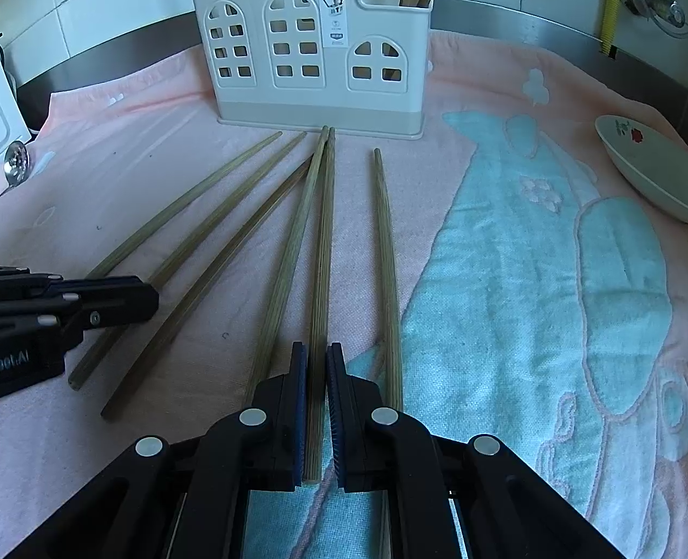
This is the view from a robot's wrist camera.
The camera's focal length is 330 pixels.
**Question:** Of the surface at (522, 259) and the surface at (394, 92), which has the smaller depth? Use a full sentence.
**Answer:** Between the surface at (522, 259) and the surface at (394, 92), the one more in the foreground is the surface at (522, 259).

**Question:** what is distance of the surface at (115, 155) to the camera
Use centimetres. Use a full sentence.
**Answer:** In this image, the depth of the surface at (115, 155) is roughly 25.7 cm.

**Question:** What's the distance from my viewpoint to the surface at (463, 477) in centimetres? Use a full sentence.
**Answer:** The estimated depth of the surface at (463, 477) from the camera is 6.6 cm.

